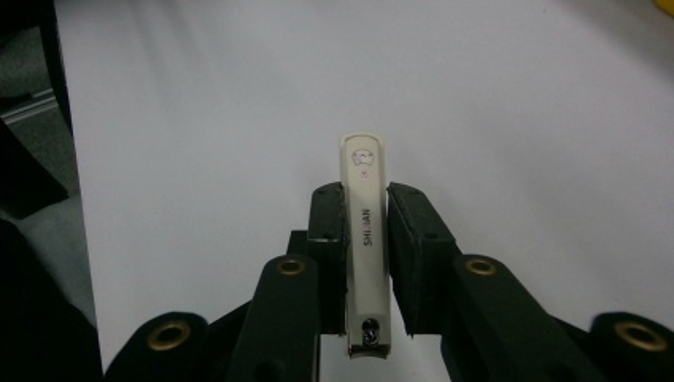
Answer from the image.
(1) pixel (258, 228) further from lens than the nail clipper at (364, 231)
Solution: Yes.
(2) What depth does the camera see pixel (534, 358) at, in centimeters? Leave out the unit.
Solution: 4.7
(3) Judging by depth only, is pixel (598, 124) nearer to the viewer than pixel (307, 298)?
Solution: No.
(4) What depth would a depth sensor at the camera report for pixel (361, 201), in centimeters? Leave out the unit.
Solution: 10.1
